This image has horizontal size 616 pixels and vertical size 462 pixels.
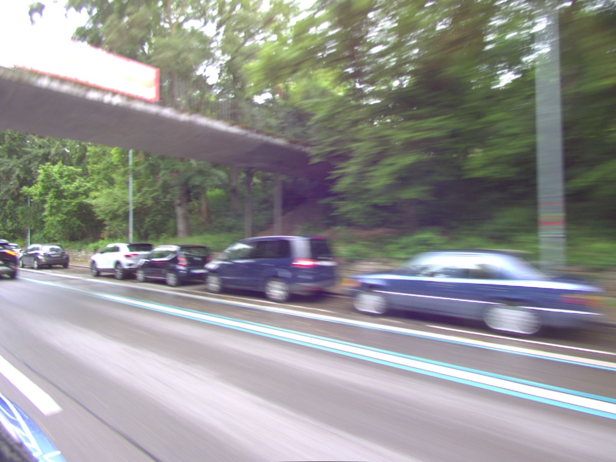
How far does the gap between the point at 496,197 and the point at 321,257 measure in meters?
7.61

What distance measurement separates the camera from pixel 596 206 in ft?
36.5

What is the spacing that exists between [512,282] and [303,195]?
17701 millimetres

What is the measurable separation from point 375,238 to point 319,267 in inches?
232

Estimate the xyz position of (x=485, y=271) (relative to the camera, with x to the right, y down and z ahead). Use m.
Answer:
(3.11, 0.69, 6.58)

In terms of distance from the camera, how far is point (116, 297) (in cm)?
1133

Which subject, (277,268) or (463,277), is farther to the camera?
(277,268)

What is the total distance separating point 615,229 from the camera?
31.9ft

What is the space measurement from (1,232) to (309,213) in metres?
42.8

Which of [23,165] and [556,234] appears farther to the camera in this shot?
[23,165]

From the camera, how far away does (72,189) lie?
106 feet

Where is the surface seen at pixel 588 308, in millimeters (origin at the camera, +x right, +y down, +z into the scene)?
(4230, 1130, 5598)

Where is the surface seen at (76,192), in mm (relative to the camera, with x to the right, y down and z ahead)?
(-17163, -2808, 29383)

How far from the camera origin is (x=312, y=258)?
32.4 feet

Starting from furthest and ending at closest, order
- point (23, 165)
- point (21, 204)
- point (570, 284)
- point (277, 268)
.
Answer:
1. point (21, 204)
2. point (23, 165)
3. point (277, 268)
4. point (570, 284)

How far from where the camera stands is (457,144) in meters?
11.5

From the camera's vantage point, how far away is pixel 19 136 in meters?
35.3

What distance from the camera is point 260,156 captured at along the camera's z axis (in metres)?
15.9

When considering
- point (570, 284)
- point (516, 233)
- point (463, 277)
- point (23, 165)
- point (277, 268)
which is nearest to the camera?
point (570, 284)

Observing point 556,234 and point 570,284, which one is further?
point 556,234

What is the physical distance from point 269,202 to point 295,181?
2.26 meters

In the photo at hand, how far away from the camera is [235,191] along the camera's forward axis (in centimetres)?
2482

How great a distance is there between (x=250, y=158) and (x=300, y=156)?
7.03ft
